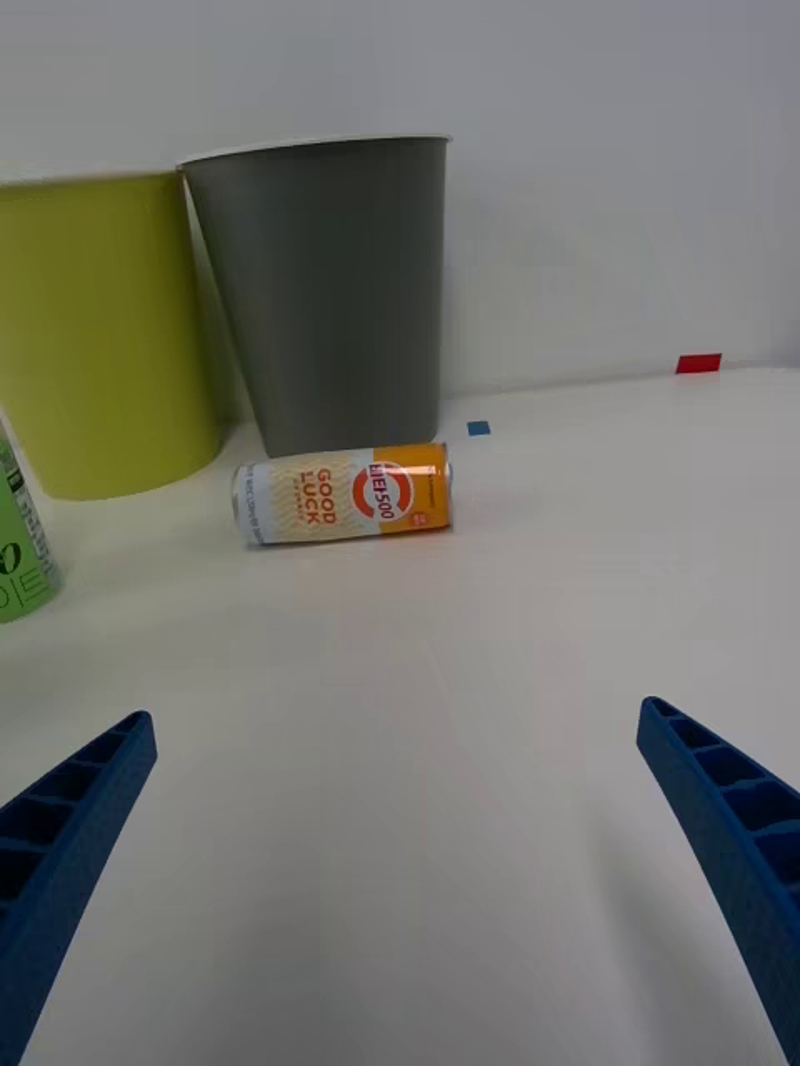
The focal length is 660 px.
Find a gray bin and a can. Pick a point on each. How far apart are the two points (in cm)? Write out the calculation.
Gray bin: pixel (332, 287), depth ≈ 46.0 cm
Can: pixel (404, 487), depth ≈ 38.8 cm
Gap across the image ≈ 15.5 cm
Depth gap = 46.0 - 38.8 = 7.2 cm
Straight-line distance = √(gap across the image² + depth gap²) = √(15.5² + 7.2²) = 17.1 cm
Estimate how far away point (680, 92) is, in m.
0.550
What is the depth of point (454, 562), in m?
0.380
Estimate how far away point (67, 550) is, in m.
0.450
